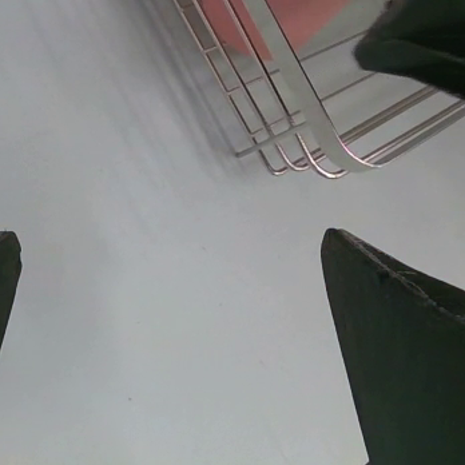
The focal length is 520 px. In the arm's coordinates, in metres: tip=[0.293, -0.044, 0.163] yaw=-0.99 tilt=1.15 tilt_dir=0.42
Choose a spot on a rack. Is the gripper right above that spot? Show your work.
Rack: at (278, 114)
Where the gripper would land: (80, 278)
Error right in the picture ≈ 0.132 m
Error up in the picture ≈ 0.114 m
Picture right, in the arm's axes = (cos(yaw), sin(yaw)) = (cos(-0.99), sin(-0.99)) = (0.549, -0.836)
Picture up, in the arm's axes = (-sin(yaw), cos(yaw)) = (0.836, 0.549)
Move = error right × picture right + error up × picture up = 0.132 × (0.549, -0.836) + 0.114 × (0.836, 0.549) = (0.168, -0.048) m
New position = tip + move = (0.293, -0.044) + (0.168, -0.048) = (0.461, -0.092) m
Length of the move = √(0.168² + (-0.048)²) = 0.175 m
Lined up (within 0.02 m)? 0.175 ≥ 0.02, so no
